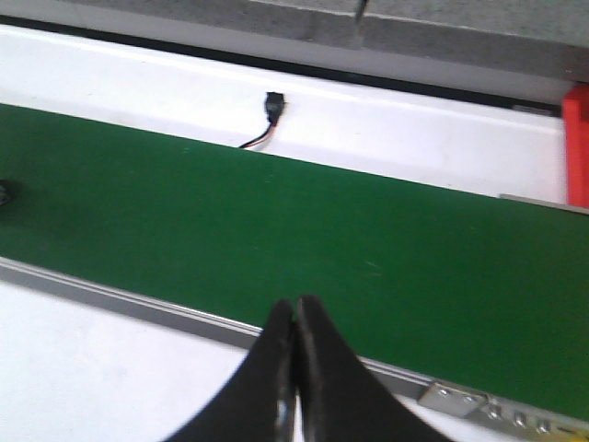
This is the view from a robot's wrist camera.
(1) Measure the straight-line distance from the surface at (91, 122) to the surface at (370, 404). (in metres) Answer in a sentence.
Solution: That's roughly 0.397 m.
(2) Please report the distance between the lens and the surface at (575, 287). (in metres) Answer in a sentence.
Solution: It's 0.302 m away.
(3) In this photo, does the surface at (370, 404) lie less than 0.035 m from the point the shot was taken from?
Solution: no
